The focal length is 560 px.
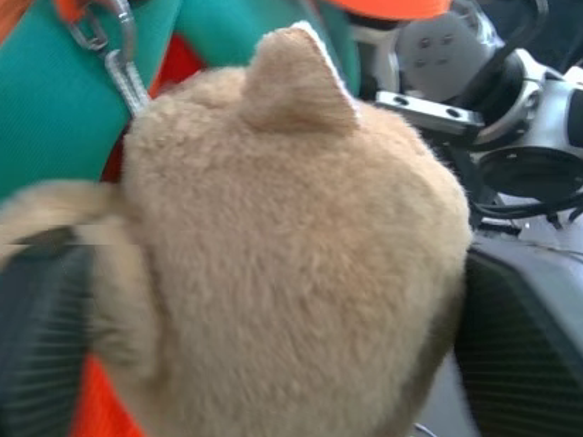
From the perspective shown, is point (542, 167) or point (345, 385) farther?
point (542, 167)

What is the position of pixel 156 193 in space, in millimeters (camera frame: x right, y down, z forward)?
(-22, -4, 90)

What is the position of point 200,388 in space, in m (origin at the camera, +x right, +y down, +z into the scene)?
(-0.014, 0.025, 0.083)

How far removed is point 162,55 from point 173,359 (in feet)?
0.21

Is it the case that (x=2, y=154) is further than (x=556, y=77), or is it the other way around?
(x=556, y=77)

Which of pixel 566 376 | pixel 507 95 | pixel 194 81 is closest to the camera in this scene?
pixel 566 376

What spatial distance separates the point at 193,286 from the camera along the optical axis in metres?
0.08

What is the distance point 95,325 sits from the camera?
0.282 ft

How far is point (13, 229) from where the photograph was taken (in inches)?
3.47

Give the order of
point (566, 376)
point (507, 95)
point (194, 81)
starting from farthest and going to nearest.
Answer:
1. point (507, 95)
2. point (194, 81)
3. point (566, 376)

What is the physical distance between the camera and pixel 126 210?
9.3cm

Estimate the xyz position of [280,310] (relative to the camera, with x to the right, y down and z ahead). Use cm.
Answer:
(-0.2, 1.3, 8.0)

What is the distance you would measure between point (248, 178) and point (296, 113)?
12mm

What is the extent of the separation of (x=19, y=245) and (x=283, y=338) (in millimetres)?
45

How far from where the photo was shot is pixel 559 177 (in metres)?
0.34

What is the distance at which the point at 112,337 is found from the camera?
0.09 m

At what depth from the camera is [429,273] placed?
0.281ft

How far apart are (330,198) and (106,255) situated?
0.119ft

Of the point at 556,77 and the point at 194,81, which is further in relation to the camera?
the point at 556,77

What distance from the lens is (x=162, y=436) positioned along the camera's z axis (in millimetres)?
87

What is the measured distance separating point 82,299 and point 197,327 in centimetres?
1.8

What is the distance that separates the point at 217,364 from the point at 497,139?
279mm

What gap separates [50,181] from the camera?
102 millimetres
